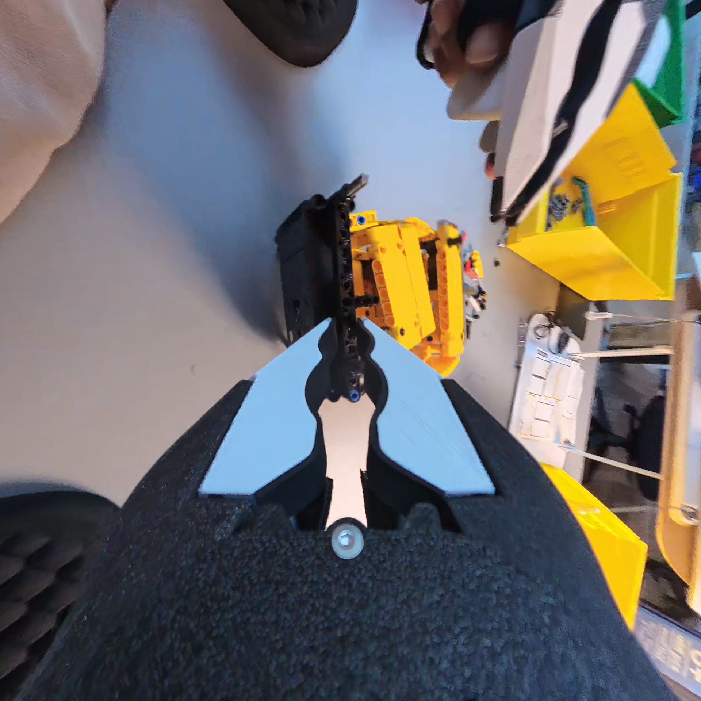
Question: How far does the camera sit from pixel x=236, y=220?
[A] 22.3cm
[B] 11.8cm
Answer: [A] 22.3cm

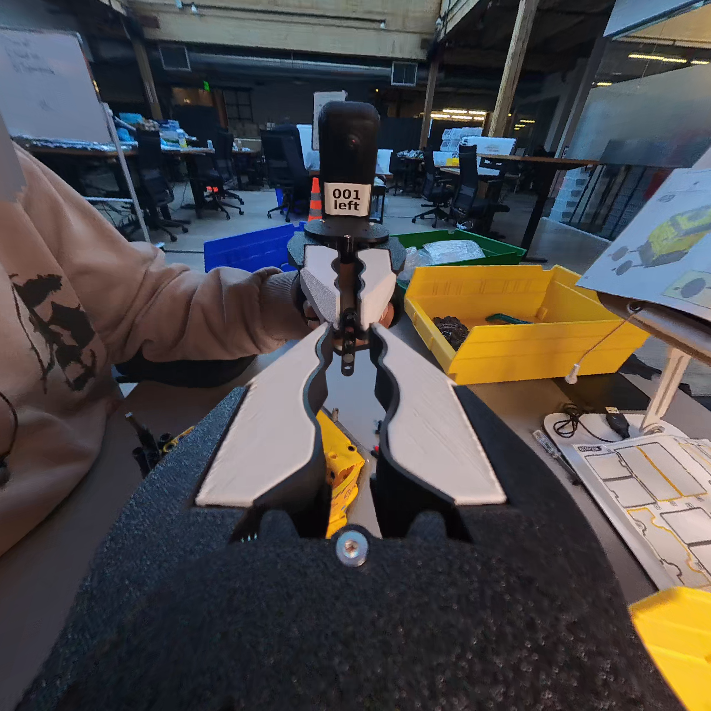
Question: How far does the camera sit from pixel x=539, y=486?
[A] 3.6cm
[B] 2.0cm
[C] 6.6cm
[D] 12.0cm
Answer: [C] 6.6cm

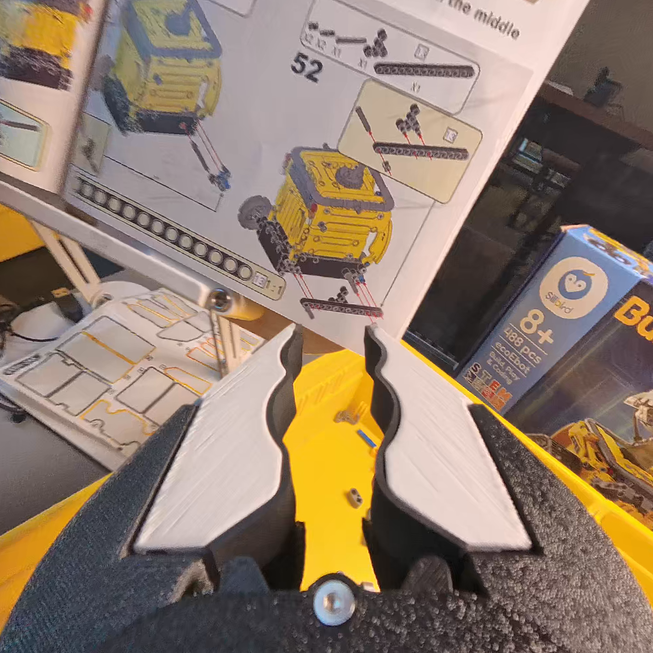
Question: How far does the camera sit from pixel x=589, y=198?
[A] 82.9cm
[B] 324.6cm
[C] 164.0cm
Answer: [C] 164.0cm

